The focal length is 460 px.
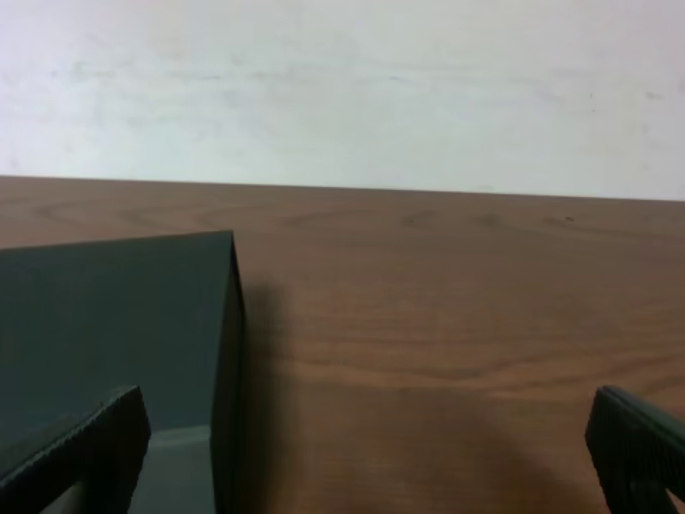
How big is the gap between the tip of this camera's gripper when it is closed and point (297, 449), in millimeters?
205

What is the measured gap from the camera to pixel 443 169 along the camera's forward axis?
585 millimetres

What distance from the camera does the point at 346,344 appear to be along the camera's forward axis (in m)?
0.357

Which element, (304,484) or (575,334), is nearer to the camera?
(304,484)

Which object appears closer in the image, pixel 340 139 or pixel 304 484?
pixel 304 484

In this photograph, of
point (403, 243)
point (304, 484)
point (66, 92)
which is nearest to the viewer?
point (304, 484)

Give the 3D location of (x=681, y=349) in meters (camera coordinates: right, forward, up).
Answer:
(0.262, 0.342, -0.071)

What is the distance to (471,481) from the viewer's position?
10.16 inches

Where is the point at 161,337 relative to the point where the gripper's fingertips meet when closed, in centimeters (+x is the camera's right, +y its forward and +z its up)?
(-9.9, 15.2, -0.8)

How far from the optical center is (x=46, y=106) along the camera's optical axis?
0.620 meters

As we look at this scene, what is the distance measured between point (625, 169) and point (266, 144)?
1.492ft

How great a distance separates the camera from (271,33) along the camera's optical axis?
53.0cm

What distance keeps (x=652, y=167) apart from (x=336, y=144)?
396 mm

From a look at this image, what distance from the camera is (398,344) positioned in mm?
356

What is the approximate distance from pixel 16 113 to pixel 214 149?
27.2 centimetres

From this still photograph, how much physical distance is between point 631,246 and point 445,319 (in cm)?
25.0

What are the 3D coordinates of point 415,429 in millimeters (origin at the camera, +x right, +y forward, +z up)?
(47, 290, -108)

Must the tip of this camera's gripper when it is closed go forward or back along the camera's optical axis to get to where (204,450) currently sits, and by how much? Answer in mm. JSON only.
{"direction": "forward", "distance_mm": 101}

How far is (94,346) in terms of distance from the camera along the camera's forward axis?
24.2 centimetres

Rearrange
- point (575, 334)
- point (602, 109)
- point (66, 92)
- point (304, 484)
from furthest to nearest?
point (66, 92) > point (602, 109) > point (575, 334) > point (304, 484)

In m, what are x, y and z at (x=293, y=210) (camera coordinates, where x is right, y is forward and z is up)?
(-0.058, 0.558, 0.056)

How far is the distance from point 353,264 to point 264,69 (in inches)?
10.63

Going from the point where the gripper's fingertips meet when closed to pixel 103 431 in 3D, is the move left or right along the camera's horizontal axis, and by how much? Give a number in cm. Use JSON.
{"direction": "left", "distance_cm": 4.6}

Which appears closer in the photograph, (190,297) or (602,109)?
(190,297)

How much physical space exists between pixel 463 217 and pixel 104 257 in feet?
1.236

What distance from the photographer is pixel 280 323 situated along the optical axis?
1.251 ft

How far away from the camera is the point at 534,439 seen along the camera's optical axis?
28.0 cm
